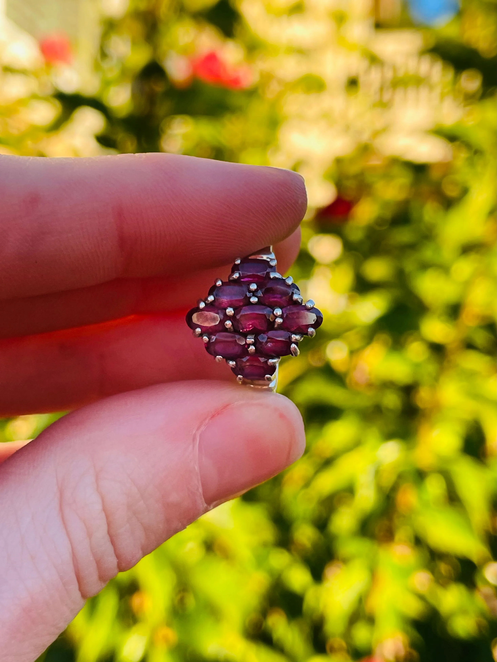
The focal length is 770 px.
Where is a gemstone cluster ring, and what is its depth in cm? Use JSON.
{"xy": [254, 319], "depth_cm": 9.1}
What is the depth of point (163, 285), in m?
0.115
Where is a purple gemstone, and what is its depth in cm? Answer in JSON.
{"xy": [253, 367], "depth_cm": 9.3}
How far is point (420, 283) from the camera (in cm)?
12.4
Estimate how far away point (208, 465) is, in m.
0.087
